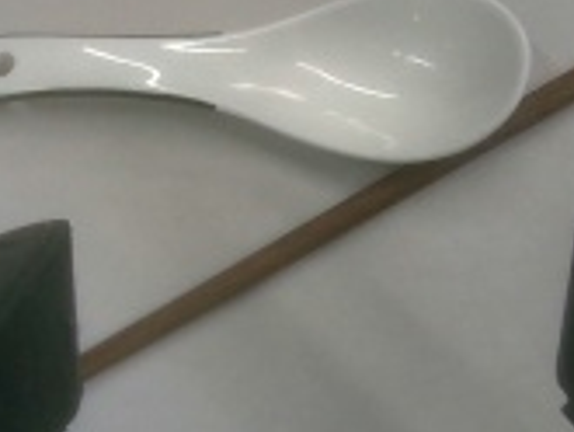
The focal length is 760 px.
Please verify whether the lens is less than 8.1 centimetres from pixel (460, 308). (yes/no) No.
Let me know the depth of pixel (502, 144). 18.4 centimetres.
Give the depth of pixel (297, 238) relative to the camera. 17.4 centimetres.
